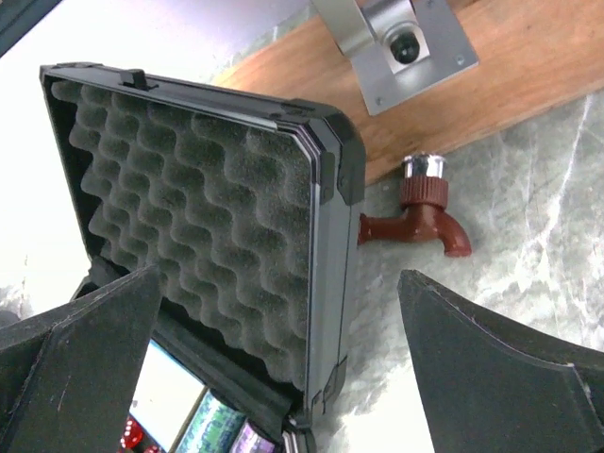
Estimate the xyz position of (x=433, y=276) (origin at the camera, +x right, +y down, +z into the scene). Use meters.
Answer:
(0.104, 0.040, 0.326)

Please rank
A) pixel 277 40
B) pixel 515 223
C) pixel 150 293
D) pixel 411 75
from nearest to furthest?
pixel 150 293
pixel 515 223
pixel 411 75
pixel 277 40

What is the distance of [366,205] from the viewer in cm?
37.3

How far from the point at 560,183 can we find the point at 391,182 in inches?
5.01

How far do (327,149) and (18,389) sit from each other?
146mm

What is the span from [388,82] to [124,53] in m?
0.331

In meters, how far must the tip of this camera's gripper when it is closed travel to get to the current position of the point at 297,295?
0.116

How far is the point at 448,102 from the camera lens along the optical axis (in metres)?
0.352

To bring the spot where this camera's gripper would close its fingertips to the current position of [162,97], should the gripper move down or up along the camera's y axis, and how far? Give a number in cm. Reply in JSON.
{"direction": "up", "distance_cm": 9.6}

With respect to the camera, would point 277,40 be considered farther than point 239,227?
Yes

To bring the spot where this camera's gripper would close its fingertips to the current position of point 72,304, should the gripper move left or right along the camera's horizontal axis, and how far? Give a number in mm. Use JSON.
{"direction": "left", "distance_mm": 51}

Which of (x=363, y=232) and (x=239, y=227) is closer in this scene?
(x=239, y=227)

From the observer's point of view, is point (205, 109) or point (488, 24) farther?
point (488, 24)

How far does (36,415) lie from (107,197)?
35.4cm

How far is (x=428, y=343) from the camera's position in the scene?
0.381 feet

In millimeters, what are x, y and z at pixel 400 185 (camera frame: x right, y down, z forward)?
(79, -33, 330)

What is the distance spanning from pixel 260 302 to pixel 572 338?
20.9 cm

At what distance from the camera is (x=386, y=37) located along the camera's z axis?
0.339 metres

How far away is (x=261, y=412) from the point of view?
0.979 feet

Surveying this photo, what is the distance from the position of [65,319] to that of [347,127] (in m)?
0.156

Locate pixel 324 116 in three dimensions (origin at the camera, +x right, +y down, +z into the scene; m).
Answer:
(0.011, -0.054, 0.202)

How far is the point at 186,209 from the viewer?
312 millimetres

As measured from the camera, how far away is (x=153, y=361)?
396 mm

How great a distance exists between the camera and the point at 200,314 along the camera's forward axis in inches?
13.87

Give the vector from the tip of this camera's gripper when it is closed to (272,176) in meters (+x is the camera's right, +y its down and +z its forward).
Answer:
(-0.008, -0.047, 0.090)

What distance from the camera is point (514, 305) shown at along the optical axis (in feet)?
0.961

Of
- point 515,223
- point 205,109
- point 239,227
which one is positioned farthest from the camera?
point 515,223
